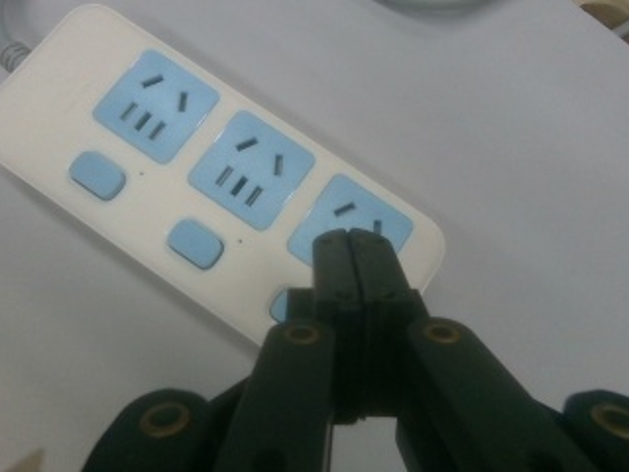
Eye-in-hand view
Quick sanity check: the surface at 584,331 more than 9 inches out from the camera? No.
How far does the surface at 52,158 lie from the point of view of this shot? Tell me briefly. Somewhere near 5.8 inches.
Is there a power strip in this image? Yes.
